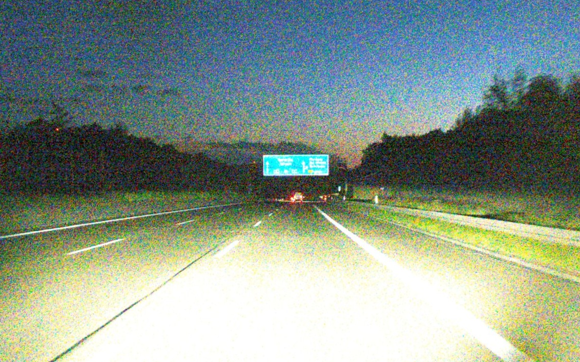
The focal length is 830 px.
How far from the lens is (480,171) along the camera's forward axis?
123 ft

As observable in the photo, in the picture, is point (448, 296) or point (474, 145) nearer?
point (448, 296)

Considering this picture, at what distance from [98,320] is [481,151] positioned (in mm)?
29896

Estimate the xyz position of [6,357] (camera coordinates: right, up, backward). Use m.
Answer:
(-2.58, -1.53, -7.58)

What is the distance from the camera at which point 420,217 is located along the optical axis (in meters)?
36.5

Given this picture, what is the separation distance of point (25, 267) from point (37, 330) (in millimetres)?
7402

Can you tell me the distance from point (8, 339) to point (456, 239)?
1994 centimetres

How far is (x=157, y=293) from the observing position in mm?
12266

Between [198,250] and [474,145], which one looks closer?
[198,250]

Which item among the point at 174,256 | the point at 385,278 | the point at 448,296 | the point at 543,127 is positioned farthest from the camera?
the point at 543,127

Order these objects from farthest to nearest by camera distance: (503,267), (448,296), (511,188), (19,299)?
(511,188), (503,267), (448,296), (19,299)

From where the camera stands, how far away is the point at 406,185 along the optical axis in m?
62.5

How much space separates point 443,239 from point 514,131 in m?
6.33

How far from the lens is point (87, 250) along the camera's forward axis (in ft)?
67.5

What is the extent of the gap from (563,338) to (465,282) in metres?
5.62

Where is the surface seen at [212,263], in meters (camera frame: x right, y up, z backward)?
(-1.63, -1.66, -17.48)

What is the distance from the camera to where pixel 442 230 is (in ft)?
98.5

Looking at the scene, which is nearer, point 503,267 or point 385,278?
point 385,278

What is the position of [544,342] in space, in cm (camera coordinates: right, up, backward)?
(269, -162, -867)

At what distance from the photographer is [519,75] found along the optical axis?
38.2 metres

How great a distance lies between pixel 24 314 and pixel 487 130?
28.9 m

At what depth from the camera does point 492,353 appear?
796 cm

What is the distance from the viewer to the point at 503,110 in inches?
1495
